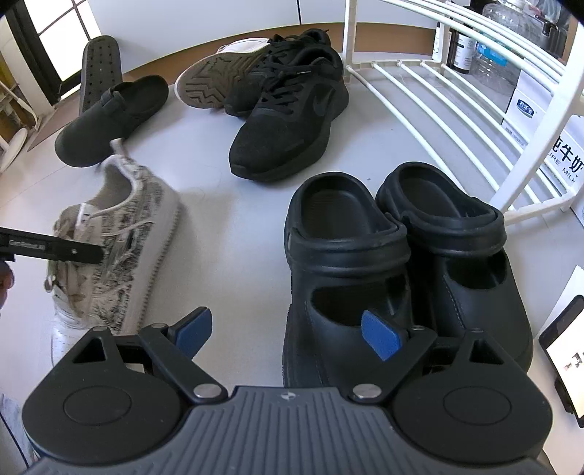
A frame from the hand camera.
the spot at [360, 63] minus the spot at [329, 238] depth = 0.199 m.
the spot at [212, 133] depth value = 0.436 m.
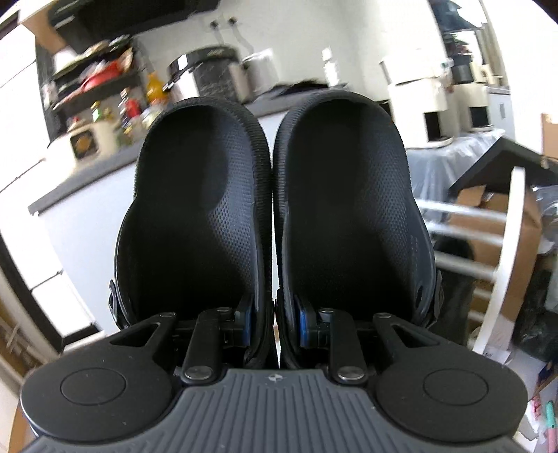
the spot at [84, 259] minus the spot at [210, 107] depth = 0.438 m.
the spot at [73, 201] depth value = 0.511 m.
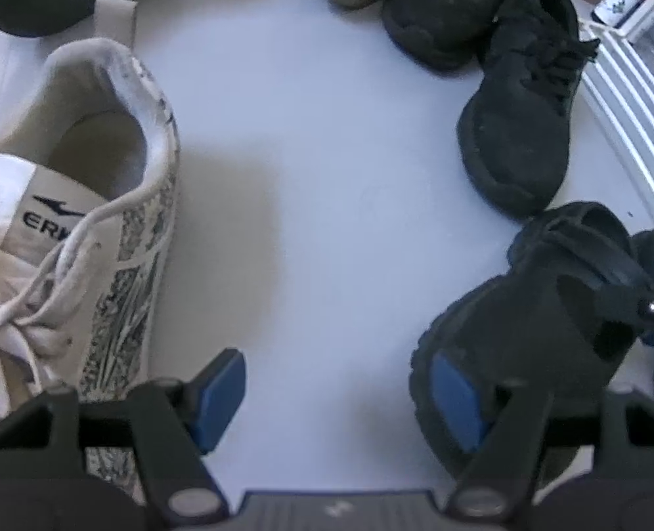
the spot at [152, 56] minus the spot at [572, 342] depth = 0.099 m.
the spot at [104, 34] depth value = 0.185 m.
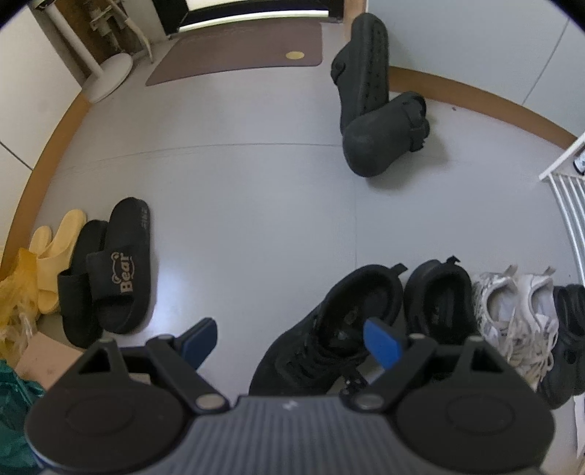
the spot at [423, 65] minus the spot at [362, 138] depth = 0.069 m.
the spot at [383, 127] depth value = 0.409 m.
